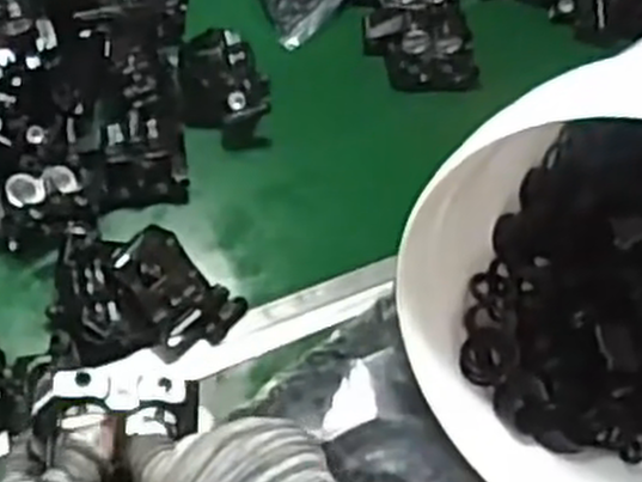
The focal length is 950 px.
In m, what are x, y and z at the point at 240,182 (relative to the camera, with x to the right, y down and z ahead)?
(-0.074, -0.054, 0.862)

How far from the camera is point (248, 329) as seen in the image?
80.0 centimetres

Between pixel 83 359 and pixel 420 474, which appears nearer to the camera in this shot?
pixel 420 474

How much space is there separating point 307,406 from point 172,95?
0.352 metres

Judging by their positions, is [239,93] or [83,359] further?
[239,93]

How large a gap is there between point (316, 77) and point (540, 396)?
39.0 centimetres

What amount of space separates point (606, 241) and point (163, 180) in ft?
1.195

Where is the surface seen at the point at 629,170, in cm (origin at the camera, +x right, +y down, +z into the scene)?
(21.8, -5.3, 72.3)

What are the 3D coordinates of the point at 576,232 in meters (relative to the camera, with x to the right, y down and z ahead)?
(0.183, -0.008, 0.732)

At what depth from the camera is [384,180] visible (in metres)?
0.856

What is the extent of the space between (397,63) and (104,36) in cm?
29.5

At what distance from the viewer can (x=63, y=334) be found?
2.386 ft

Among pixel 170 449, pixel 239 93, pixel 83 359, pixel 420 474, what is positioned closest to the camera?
pixel 170 449

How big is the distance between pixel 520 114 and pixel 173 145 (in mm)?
358

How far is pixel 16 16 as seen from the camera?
739 mm

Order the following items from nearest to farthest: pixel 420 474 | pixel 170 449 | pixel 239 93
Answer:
pixel 170 449 → pixel 420 474 → pixel 239 93

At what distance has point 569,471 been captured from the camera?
672 mm

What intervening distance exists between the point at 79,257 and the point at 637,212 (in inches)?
16.53

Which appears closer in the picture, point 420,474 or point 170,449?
point 170,449

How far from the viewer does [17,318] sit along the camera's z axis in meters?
0.774

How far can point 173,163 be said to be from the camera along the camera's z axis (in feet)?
2.743

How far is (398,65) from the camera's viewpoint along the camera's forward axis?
0.947 meters

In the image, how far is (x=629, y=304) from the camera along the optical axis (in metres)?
0.711
